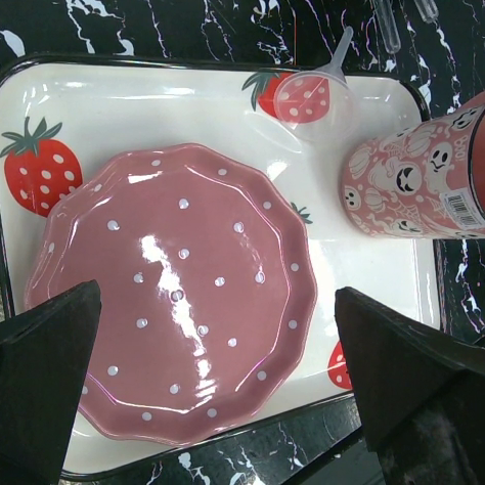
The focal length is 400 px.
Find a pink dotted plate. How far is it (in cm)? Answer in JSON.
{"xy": [192, 245], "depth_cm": 27.6}
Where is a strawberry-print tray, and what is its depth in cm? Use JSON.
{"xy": [60, 114], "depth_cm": 25.1}
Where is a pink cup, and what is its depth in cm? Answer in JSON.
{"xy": [467, 173], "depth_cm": 22.6}
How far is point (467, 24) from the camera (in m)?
0.400
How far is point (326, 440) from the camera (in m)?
0.335
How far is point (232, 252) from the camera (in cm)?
28.7
